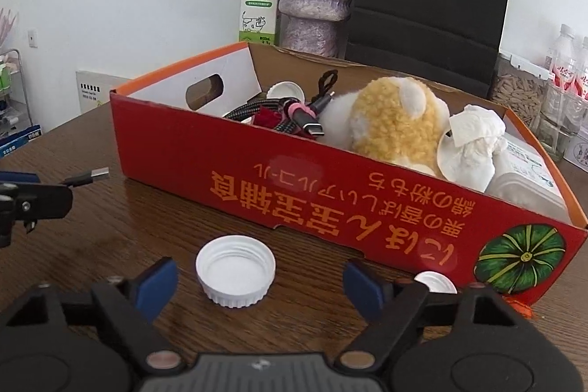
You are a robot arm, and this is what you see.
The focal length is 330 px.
Suppose the planner flips the frame vertically. Which side, left or right, holds the white tissue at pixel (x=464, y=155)?

Right.

Does moving the white ribbed plastic lid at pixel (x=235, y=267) rightward, as the camera sees it, eat into the gap between it and the white tissue?

Yes.

